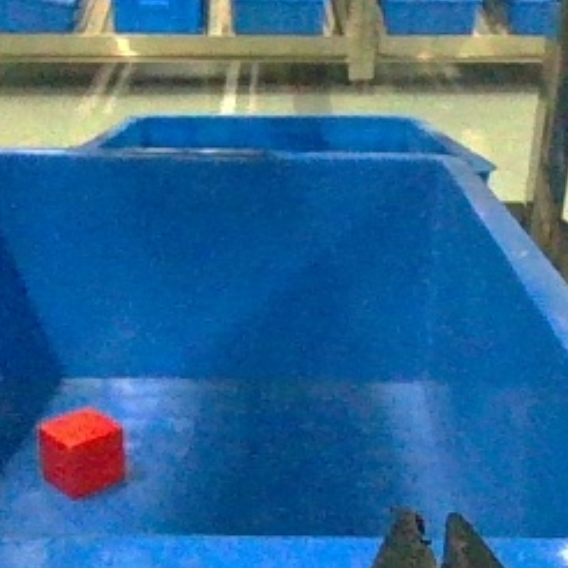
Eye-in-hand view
Hey, how wide's the block (millimeters)? The block: about 50mm.
Say the depth of the block. Answer in millimeters. Maybe 518mm.
